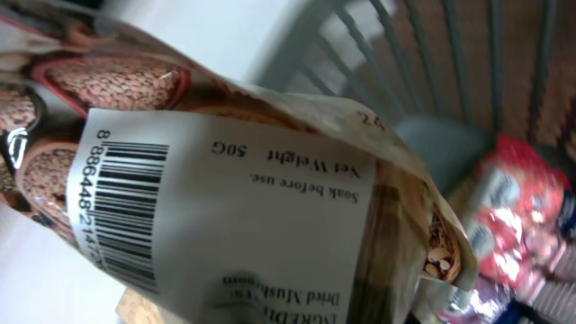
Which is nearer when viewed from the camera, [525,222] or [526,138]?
[525,222]

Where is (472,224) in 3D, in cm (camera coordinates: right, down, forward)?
(17.0, 5.8, 27.2)

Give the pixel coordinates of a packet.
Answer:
(269,180)

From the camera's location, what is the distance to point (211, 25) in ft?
1.552

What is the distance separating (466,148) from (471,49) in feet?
0.489

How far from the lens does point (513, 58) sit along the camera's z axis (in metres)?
0.240

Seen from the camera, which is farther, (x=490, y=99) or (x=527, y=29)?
(x=490, y=99)

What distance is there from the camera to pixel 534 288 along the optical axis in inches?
9.38

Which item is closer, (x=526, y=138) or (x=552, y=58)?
(x=552, y=58)

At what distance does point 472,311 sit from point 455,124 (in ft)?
0.721

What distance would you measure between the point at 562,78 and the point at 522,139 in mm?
112

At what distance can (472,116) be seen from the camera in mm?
339

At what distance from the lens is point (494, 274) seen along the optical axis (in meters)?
0.250

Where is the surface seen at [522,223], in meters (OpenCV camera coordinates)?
(0.202, 0.053, 0.252)

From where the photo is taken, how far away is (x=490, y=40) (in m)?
0.239

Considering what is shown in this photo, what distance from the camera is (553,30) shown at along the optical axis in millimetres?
201

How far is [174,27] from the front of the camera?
0.491 meters

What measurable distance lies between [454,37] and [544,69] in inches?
2.89
